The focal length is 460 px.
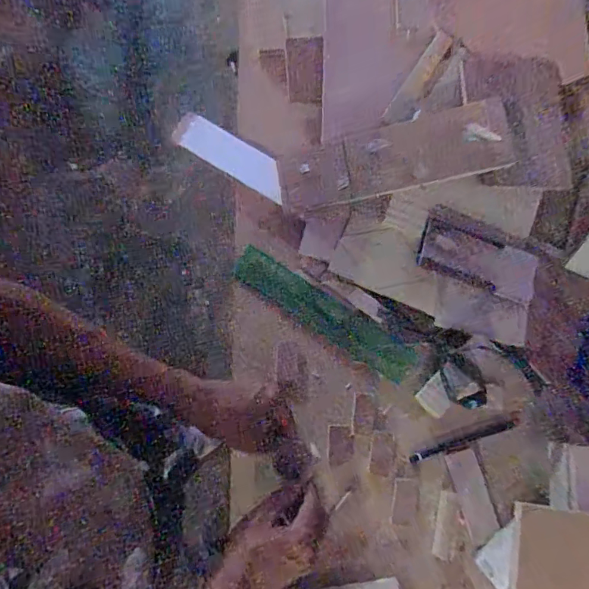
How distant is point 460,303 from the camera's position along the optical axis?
0.54 m

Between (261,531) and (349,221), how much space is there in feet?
1.15

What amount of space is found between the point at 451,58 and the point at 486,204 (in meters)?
0.18

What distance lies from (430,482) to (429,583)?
0.10 m

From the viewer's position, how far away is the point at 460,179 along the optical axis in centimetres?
52.5

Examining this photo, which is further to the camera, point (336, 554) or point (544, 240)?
point (544, 240)

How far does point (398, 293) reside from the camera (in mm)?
555

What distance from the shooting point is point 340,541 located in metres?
0.49

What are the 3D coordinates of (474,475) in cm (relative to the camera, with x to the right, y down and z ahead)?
(20.4, 20.6, 51.8)

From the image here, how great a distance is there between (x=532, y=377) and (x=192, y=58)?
0.52 m

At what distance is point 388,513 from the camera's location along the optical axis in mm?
510

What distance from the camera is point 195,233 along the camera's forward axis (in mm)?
480

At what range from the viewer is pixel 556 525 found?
48.9 centimetres

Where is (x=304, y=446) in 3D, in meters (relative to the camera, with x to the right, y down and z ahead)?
(0.011, 0.169, 0.507)

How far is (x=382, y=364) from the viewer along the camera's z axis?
1.799ft

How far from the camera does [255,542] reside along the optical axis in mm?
410

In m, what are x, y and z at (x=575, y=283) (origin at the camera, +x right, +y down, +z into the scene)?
(0.343, -0.014, 0.559)

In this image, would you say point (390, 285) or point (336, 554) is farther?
point (390, 285)

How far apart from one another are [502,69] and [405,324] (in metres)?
0.32

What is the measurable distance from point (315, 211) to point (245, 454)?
0.29m
